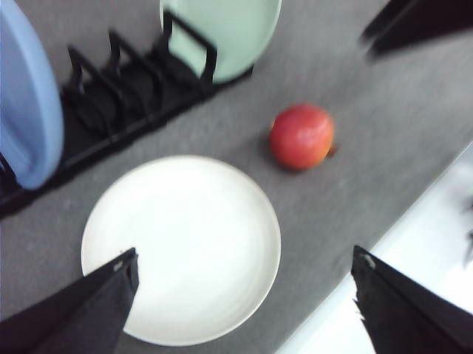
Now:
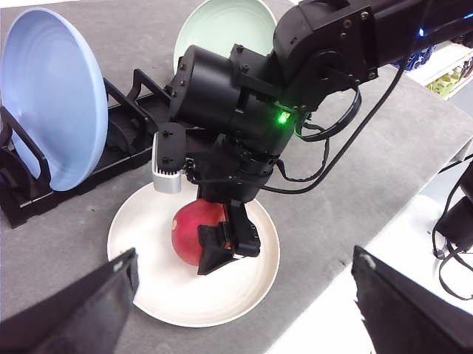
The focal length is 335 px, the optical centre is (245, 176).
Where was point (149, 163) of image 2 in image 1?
[134, 143]
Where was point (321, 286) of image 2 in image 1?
[330, 284]
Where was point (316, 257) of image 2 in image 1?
[326, 249]
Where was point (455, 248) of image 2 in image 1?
out of view
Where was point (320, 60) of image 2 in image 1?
moved
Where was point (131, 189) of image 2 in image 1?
[113, 178]
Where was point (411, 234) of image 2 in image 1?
[442, 215]
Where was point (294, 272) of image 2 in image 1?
[299, 269]
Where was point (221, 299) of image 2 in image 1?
[212, 307]
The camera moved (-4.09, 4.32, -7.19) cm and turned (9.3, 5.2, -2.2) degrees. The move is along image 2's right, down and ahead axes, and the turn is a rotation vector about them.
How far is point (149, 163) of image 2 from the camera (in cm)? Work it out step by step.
Same point in image 1: (134, 143)
Lens distortion: small
Without the rotation = (134, 143) rotated by (-9.3, -5.2, 2.2) degrees = (100, 192)
Disparity in x = 100 - 149 = -49 px
Pixels from centre = 100 - 245 = -145 px
Depth = (focal length * move right - pixels from centre * move ahead) / disparity = (335 * (-4.09) - (-145) * (-7.19)) / (-49) = (-1370.15 - 1042.55) / (-49) = -2412.7 / (-49) = 49.2 cm
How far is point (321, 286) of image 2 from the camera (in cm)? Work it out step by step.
Same point in image 1: (330, 284)
Lens distortion: small
Without the rotation = (330, 284) rotated by (-9.3, -5.2, 2.2) degrees = (298, 348)
Disparity in y = 348 - 286 = 62 px
Pixels from centre = 348 - 176 = 172 px
Depth = (focal length * move down - pixels from centre * move ahead) / disparity = (335 * 4.32 - 172 * (-7.19)) / 62 = (1447.2 - (-1236.68)) / 62 = 2683.88 / 62 = 43.3 cm
